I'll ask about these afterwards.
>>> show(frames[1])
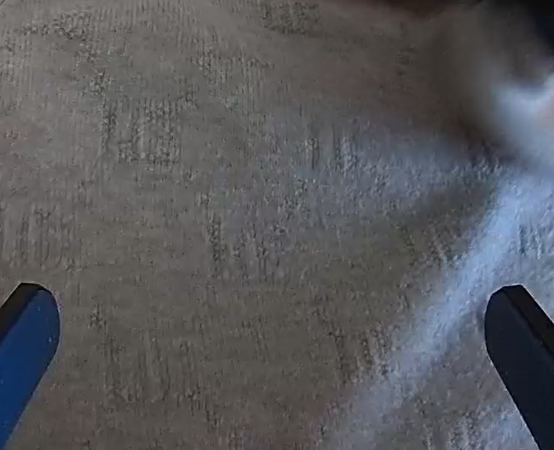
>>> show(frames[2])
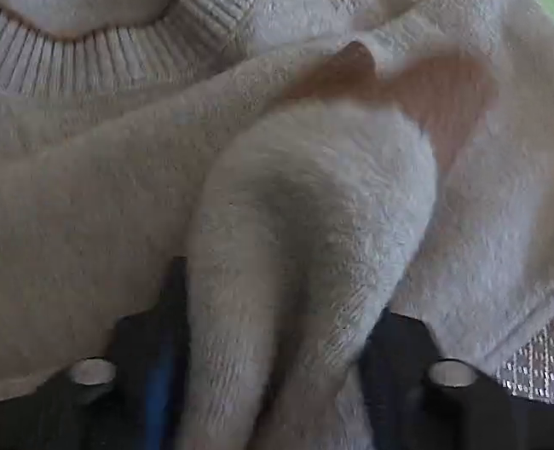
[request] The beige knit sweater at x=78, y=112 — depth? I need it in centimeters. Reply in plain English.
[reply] The beige knit sweater at x=78, y=112 sits about 17.1 cm away.
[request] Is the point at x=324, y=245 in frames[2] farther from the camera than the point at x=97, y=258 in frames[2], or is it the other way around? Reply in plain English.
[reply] The more distant is the point at x=97, y=258 in frames[2].
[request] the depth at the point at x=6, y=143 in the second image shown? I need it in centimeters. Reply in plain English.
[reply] I'd say 15.9 cm.
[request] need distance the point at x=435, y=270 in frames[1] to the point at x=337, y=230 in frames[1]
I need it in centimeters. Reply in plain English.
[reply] Somewhere around 4.0 cm.
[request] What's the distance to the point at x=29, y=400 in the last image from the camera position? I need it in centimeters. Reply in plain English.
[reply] Maybe 7.6 cm.
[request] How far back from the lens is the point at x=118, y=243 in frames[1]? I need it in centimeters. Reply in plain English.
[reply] It's 15.0 cm away.
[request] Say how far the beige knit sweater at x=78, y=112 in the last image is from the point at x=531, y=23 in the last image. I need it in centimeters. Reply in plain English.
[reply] Around 22.8 cm, point to point.
